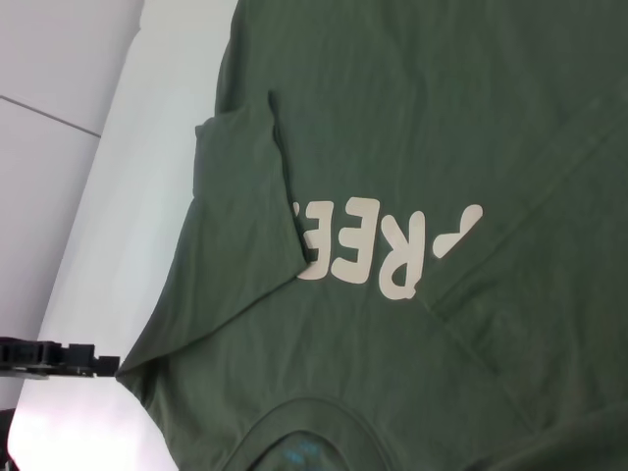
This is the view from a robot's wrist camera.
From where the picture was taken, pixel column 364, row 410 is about 32.8 cm away.
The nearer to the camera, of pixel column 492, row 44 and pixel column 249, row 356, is pixel column 492, row 44.
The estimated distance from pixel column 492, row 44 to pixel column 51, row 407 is 62.6 cm.
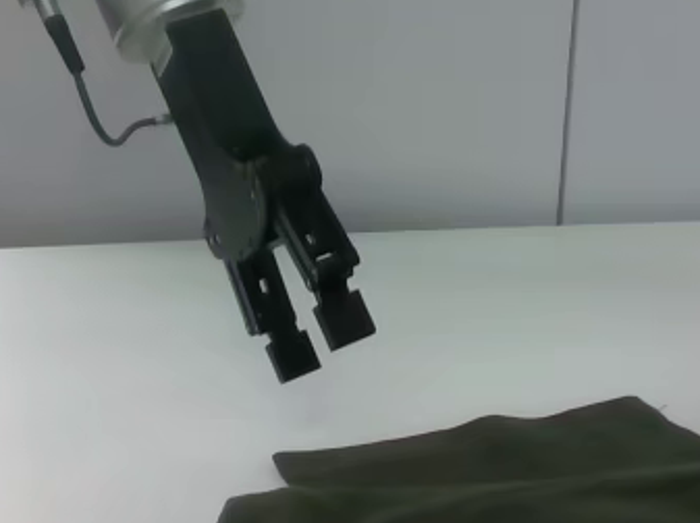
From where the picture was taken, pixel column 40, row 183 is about 83.8 cm away.
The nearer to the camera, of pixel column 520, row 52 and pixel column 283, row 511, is pixel column 283, row 511.
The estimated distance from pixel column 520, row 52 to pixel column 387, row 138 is 10.7 cm.
